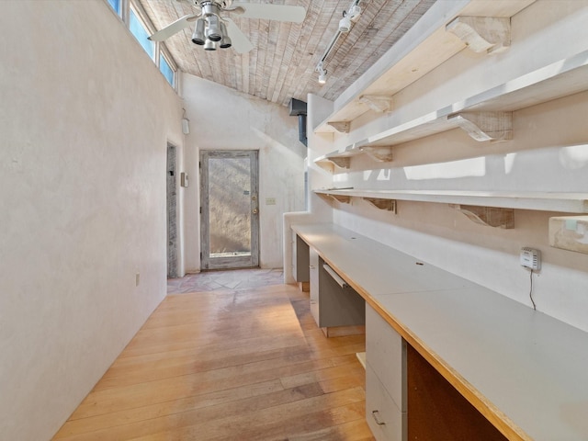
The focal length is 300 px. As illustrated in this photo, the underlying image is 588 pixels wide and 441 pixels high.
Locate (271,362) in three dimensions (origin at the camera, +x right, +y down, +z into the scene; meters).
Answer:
(-0.18, 1.11, 2.34)

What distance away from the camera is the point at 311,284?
2928mm

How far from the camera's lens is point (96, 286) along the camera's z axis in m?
2.08

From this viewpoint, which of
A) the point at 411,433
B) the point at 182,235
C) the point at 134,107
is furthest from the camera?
the point at 182,235

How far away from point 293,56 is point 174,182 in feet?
8.42

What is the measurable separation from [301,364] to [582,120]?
7.04ft

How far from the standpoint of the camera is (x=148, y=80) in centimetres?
319

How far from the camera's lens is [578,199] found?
2.72 ft

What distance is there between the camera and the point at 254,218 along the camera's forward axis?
524cm

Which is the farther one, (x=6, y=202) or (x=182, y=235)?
(x=182, y=235)

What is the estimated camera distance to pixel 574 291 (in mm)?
1086

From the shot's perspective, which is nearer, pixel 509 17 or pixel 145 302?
pixel 509 17

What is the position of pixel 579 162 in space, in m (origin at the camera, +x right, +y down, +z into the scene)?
(1.00, -0.20, 1.05)

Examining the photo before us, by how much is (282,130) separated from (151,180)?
264 cm

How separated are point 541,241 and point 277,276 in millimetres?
3876

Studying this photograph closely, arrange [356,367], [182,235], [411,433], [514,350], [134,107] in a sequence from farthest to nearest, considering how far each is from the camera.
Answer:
[182,235], [134,107], [356,367], [411,433], [514,350]

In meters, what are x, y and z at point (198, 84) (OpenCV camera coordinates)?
(-1.56, -2.23, 4.91)

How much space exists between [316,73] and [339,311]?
272 centimetres

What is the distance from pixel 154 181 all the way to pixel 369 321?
9.23ft

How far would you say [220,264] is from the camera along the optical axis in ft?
17.1

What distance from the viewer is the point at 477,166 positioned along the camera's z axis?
1.53 meters

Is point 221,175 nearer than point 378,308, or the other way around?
point 378,308

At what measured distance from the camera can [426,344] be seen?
1.00m
